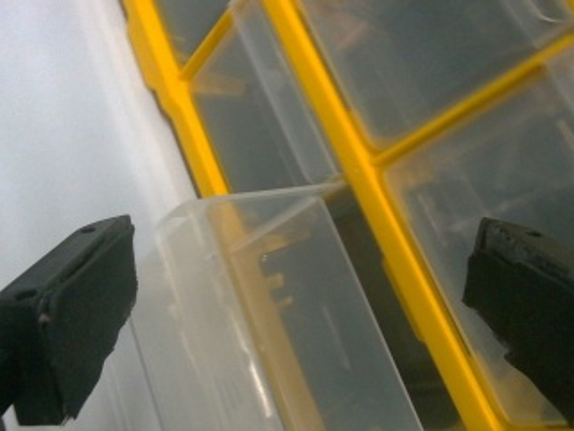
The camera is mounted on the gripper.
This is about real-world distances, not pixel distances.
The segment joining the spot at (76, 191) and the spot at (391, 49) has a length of 0.173 metres.
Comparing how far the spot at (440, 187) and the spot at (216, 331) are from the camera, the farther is the spot at (440, 187).
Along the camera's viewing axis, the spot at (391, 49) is 0.170 metres out.
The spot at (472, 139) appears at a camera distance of 0.153 metres.
